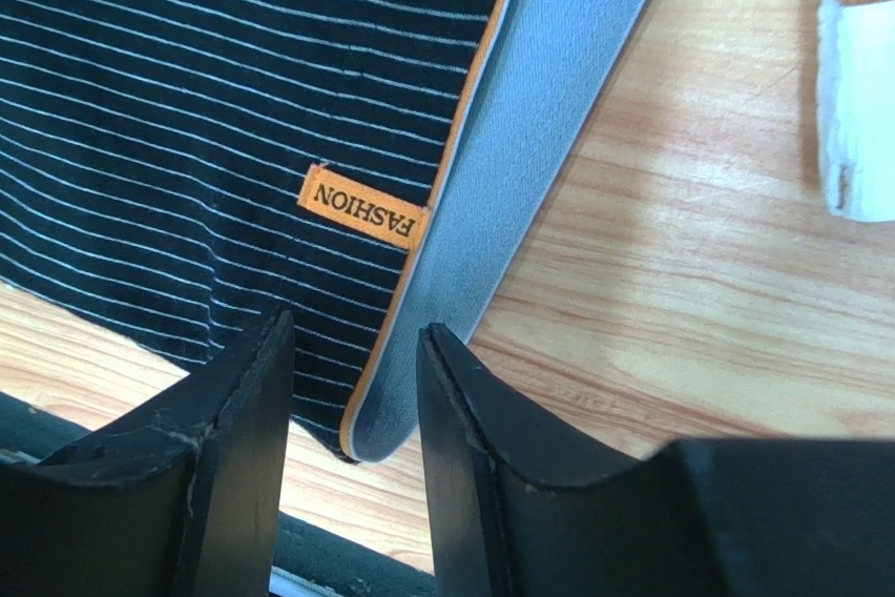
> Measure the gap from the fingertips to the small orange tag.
about 3 cm
